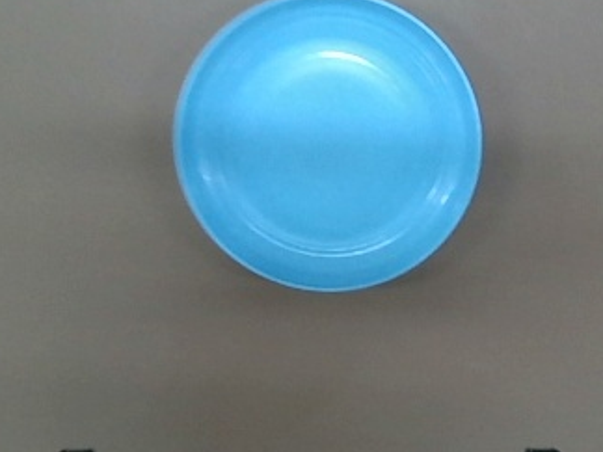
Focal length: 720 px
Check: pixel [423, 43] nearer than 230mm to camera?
No
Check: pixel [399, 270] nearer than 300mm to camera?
No
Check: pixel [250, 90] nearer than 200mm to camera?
No
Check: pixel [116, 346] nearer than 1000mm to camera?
Yes
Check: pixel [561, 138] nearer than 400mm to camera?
No
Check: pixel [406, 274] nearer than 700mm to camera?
Yes
